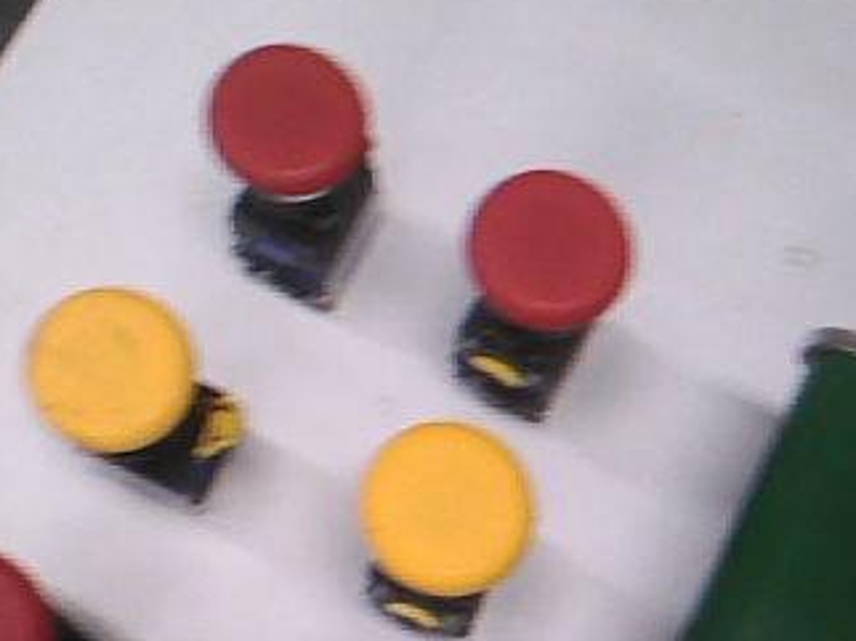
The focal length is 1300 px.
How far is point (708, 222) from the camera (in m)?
0.37
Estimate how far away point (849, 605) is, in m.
0.28
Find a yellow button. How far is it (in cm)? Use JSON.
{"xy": [445, 506], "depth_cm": 27.7}
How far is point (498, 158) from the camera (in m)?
0.38
